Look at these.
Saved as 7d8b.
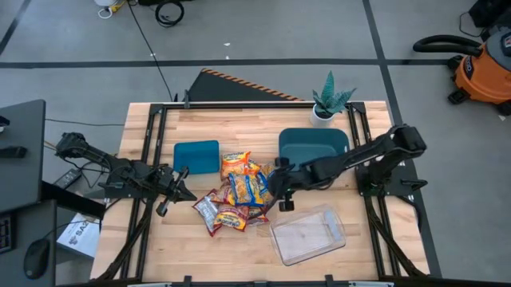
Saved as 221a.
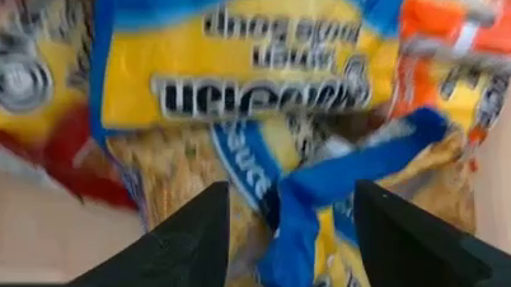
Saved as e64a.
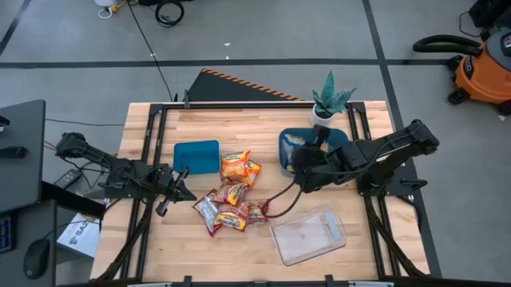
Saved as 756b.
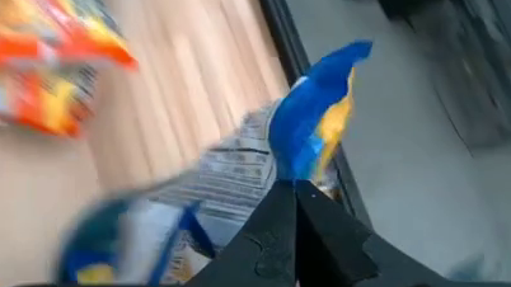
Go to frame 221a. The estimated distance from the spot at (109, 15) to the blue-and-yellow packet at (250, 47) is 4.6 cm.
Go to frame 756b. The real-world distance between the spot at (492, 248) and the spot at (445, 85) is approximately 99.7 cm.
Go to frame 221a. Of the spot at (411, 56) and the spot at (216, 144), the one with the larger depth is the spot at (411, 56).
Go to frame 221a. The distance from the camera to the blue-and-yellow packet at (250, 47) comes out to 13.2 cm.
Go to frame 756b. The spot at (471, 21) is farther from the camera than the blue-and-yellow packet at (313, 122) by 245.3 cm.
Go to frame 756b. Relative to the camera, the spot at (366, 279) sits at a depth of 6.0 cm.
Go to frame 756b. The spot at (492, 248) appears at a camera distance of 231.4 cm.
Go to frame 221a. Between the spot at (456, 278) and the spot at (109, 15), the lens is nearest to the spot at (456, 278).
